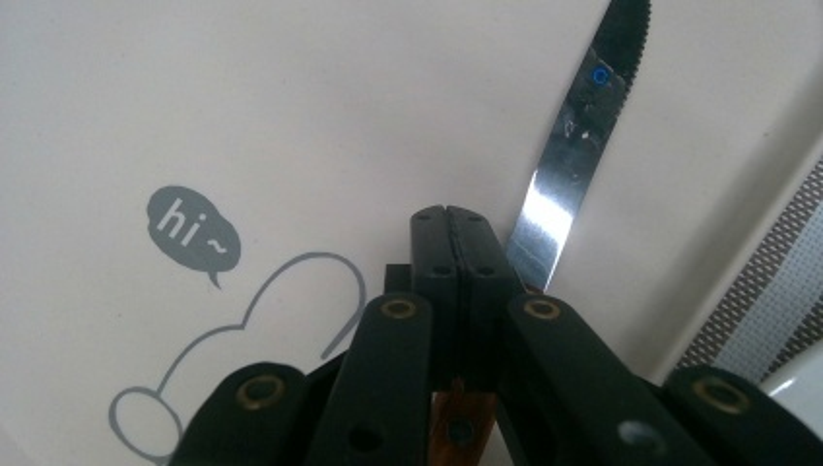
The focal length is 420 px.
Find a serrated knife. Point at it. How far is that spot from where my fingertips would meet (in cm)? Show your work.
Where the fingertips would meet: at (444, 257), depth ≈ 11.2 cm
Serrated knife: at (571, 146), depth ≈ 11.3 cm
Forward = object depth - fingertip depth = 11.3 - 11.2 = 0.1 cm
Right of the fingertips ≈ 3.4 cm
Down from the fingertips ≈ -3.0 cm
Total distance = √(forward² + right² + down²) = √(0.1² + 3.4² + (-3.0)²) = 4.5 cm
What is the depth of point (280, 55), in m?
0.124
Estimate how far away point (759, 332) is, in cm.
10.6
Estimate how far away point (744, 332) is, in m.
0.106
